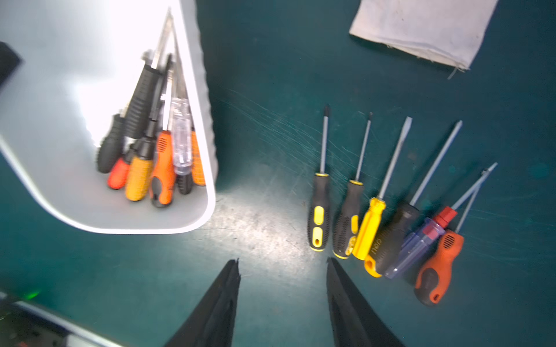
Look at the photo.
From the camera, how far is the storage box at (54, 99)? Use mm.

225 millimetres

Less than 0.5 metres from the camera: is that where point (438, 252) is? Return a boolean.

true

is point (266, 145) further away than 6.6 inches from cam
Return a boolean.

true

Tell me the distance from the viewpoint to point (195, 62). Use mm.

138 millimetres

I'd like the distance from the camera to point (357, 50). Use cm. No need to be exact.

21 centimetres

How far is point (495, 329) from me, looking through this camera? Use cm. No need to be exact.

24 centimetres

